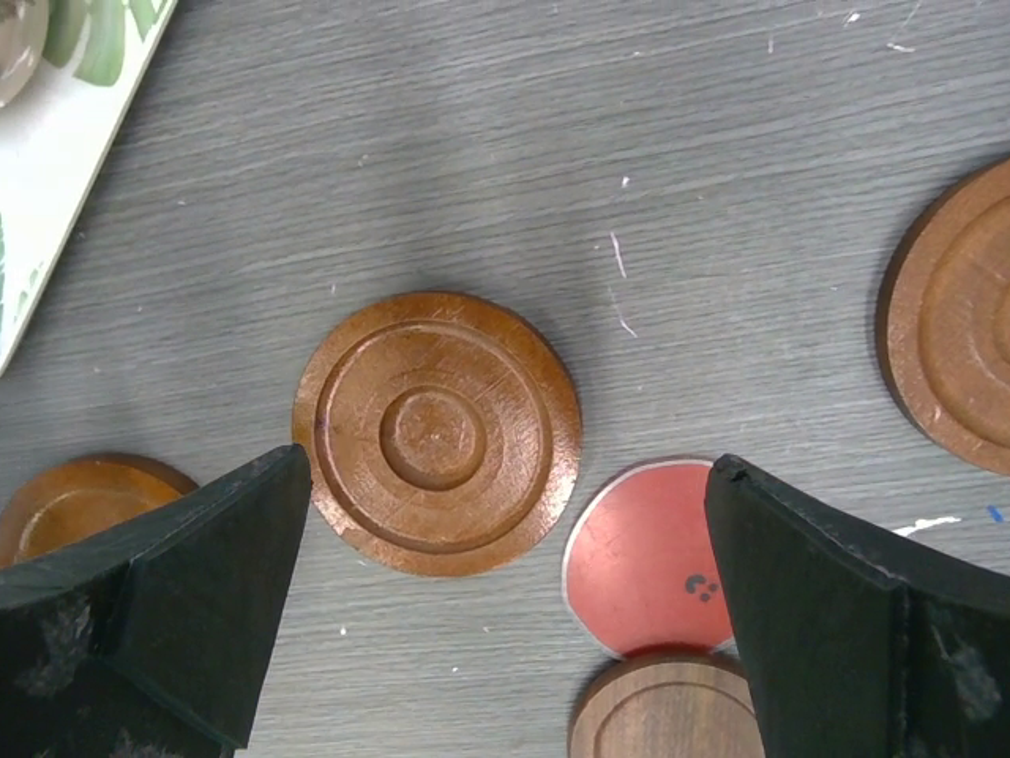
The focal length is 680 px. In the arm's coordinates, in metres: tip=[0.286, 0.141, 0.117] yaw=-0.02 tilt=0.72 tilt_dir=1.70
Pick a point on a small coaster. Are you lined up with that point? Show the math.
Small coaster: pixel (644, 596)
Going straight down, the gripper lands at: (542, 394)
Error right in the image ≈ 0.040 m
Error up in the image ≈ -0.082 m
Image right, in the arm's axes = (cos(yaw), sin(yaw)) = (cos(-0.02), sin(-0.02)) = (1.000, -0.020)
Image up, in the arm's axes = (-sin(yaw), cos(yaw)) = (0.020, 1.000)
Move = error right × image right + error up × image up = 0.040 × (1.000, -0.020) + (-0.082) × (0.020, 1.000) = (0.038, -0.083) m
Target = tip + move = (0.286, 0.141) + (0.038, -0.083) = (0.324, 0.058) m
Distance to move = √(0.038² + (-0.083)²) = 0.091 m
Lined up (within 0.02 m)? 0.091 ≥ 0.02, so no
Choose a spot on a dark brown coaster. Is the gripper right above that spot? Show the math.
Dark brown coaster: pixel (666, 706)
Going straight down, the gripper lands at: (542, 394)
Error right in the image ≈ 0.049 m
Error up in the image ≈ -0.126 m
Image right, in the arm's axes = (cos(yaw), sin(yaw)) = (cos(-0.02), sin(-0.02)) = (1.000, -0.020)
Image up, in the arm's axes = (-sin(yaw), cos(yaw)) = (0.020, 1.000)
Move = error right × image right + error up × image up = 0.049 × (1.000, -0.020) + (-0.126) × (0.020, 1.000) = (0.046, -0.127) m
Target = tip + move = (0.286, 0.141) + (0.046, -0.127) = (0.332, 0.014) m
Distance to move = √(0.046² + (-0.127)²) = 0.135 m
Lined up (within 0.02 m)? 0.135 ≥ 0.02, so no
